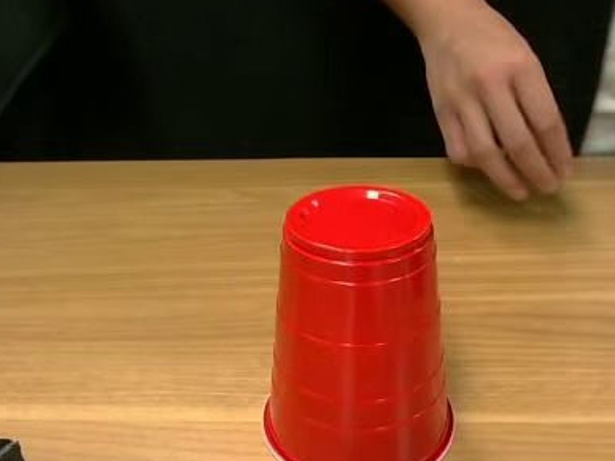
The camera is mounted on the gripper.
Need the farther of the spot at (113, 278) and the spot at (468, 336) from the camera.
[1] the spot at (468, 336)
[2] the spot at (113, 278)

2

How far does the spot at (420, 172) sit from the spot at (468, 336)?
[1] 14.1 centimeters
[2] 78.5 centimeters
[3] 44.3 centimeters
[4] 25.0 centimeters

4

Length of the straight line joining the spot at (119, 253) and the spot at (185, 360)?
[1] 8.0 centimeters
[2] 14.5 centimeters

2

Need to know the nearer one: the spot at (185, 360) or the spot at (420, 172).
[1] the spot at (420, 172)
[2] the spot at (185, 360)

2

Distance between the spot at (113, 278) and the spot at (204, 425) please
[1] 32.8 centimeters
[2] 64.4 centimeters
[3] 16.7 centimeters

3

